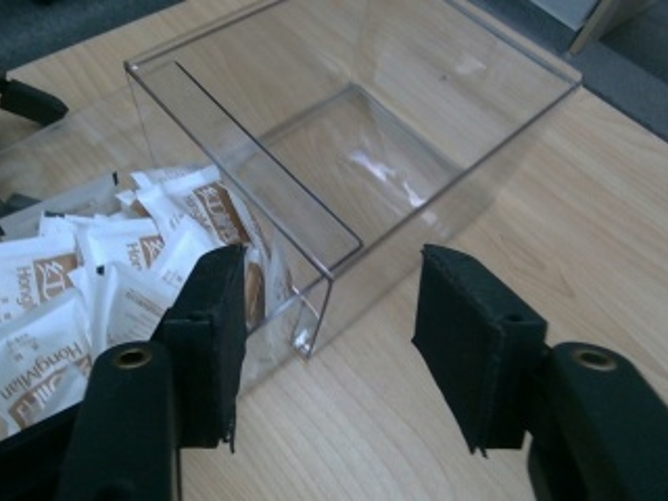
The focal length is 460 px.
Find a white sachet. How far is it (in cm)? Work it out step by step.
Pixel: (13, 368)
Opposite edges: (0, 330), (51, 394)
Size in the image = √((51 - 0)² + (394 - 330)²) = 82 px
Real size ≈ 3.4 cm
Distance from the camera = focal length · real size / size in the image = 460 · 3.4 / 82 = 19.1 cm
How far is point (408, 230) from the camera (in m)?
0.202
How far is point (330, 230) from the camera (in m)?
0.191
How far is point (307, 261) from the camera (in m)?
0.181
